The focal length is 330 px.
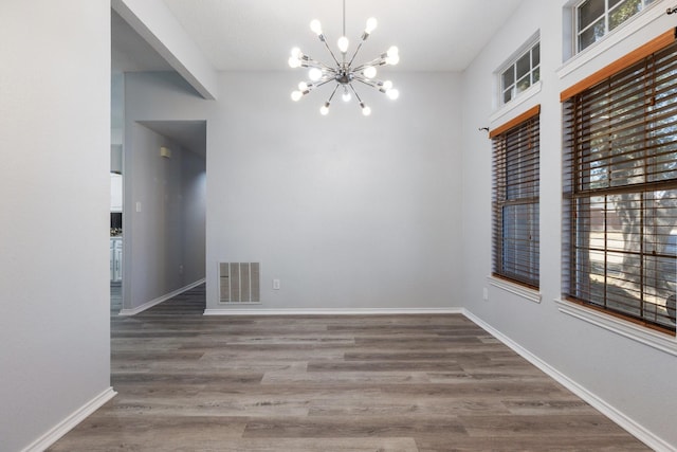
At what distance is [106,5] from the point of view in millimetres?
2227

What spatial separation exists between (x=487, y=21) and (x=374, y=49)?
1142 millimetres

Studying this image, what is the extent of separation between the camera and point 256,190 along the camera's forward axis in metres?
4.30

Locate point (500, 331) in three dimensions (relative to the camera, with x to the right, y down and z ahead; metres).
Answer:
(1.65, 1.08, 3.36)

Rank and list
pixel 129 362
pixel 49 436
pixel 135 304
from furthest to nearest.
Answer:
pixel 135 304 → pixel 129 362 → pixel 49 436

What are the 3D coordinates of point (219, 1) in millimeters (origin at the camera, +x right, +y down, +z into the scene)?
(-1054, -1986, 2928)

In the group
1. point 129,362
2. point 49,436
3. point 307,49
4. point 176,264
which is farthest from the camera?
point 176,264

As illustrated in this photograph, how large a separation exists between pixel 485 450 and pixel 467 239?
283 centimetres

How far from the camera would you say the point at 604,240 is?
7.07ft

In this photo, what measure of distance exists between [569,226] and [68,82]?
135 inches

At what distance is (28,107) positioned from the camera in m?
1.68

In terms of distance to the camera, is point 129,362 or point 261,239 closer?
point 129,362

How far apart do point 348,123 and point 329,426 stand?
343 centimetres

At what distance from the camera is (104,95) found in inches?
87.4

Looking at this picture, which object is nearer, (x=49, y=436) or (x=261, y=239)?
(x=49, y=436)

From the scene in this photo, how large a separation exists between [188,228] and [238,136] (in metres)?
2.48

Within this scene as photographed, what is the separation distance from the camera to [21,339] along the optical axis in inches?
64.3

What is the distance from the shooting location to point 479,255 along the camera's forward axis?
153 inches

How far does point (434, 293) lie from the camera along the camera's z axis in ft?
14.3

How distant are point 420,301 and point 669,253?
283 centimetres

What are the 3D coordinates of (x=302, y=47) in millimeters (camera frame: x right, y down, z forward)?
(-404, -1977, 3656)

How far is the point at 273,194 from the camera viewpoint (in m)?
4.30
